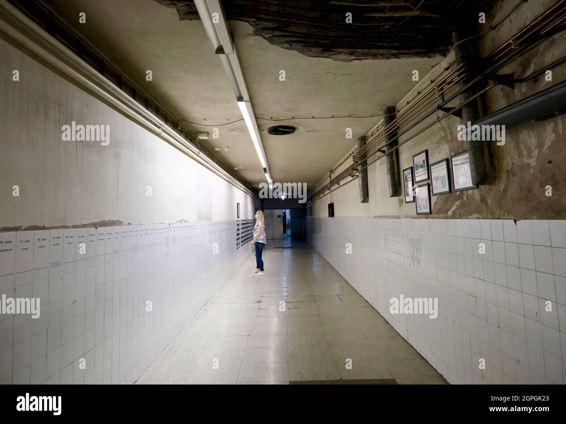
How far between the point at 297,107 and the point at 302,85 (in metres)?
0.55

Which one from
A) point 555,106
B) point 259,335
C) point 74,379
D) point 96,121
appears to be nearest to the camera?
point 555,106

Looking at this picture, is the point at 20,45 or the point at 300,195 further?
the point at 300,195

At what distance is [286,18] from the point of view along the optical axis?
176 cm

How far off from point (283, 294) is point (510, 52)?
4365 mm

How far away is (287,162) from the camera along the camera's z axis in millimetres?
6335

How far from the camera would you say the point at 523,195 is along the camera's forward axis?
1.53 metres

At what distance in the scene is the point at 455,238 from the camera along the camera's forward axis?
2.08m

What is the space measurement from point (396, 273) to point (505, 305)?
1541 mm

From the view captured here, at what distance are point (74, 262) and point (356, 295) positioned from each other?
4.29 meters

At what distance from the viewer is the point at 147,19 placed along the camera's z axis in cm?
172

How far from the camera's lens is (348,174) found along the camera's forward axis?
5148mm

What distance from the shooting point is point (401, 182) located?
10.2ft

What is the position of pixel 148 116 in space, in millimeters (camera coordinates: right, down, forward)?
(-1367, -974, 2480)

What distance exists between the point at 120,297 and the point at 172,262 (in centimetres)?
98

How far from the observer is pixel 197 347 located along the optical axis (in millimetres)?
2840

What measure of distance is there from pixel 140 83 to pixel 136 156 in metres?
0.81

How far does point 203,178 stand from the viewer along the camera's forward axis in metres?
4.43

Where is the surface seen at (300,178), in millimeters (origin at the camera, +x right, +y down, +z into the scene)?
(660, -1238, 8976)

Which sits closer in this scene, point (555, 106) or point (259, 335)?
point (555, 106)

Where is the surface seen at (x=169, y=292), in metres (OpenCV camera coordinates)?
(-1.36, 0.96, 2.92)

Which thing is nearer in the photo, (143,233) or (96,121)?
(96,121)

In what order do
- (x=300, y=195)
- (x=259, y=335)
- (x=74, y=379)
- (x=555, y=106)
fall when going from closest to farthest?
(x=555, y=106)
(x=74, y=379)
(x=259, y=335)
(x=300, y=195)
